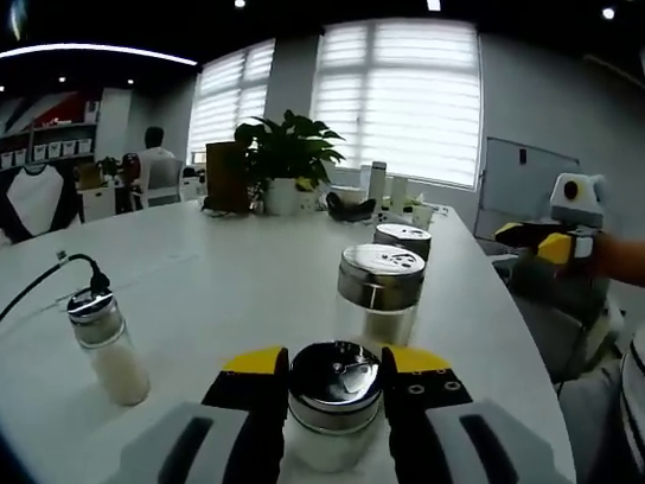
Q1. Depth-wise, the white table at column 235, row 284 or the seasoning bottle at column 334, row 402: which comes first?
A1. The seasoning bottle

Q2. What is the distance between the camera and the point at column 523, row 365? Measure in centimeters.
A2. ~18.0 cm

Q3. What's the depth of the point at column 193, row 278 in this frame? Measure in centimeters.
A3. ~34.8 cm

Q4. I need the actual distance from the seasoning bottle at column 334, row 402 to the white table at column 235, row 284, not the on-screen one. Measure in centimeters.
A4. ~29.9 cm

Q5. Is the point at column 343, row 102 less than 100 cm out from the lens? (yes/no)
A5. No

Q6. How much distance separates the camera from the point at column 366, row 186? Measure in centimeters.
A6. ~151.2 cm

